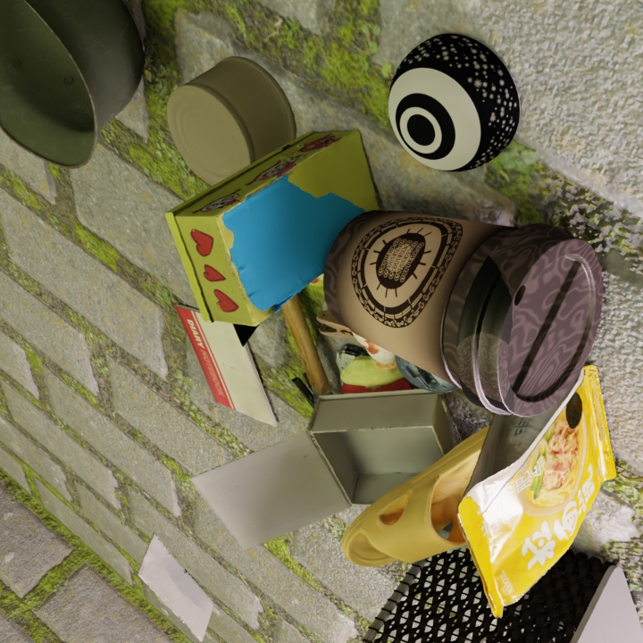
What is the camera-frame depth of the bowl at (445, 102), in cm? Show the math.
Edges: (453, 33), (453, 171)
Real size across the line of sight: about 12.0 cm
Apparent size = 171 - 33 = 138 px
Focal length: about 820 px
Distance = focal length * real size / apparent size = 820 * 12.0 / 138 = 71.3 cm
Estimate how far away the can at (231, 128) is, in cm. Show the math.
Edges: (174, 145), (280, 86)
Real size across the line of sight: about 13.4 cm
Apparent size = sqrt((280 - 174)^2 + (145 - 86)^2) = 121 px
Distance = focal length * real size / apparent size = 820 * 13.4 / 121 = 90.8 cm
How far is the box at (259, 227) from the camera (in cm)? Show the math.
Edges: (189, 281), (372, 177)
Real size across the line of sight: about 21.0 cm
Apparent size = sqrt((372 - 189)^2 + (281 - 177)^2) = 210 px
Distance = focal length * real size / apparent size = 820 * 21.0 / 210 = 82.0 cm
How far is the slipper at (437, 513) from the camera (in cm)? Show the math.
Edges: (379, 512), (457, 512)
Real size across the line of sight: about 10.5 cm
Apparent size = 457 - 379 = 78 px
Distance = focal length * real size / apparent size = 820 * 10.5 / 78 = 110.4 cm
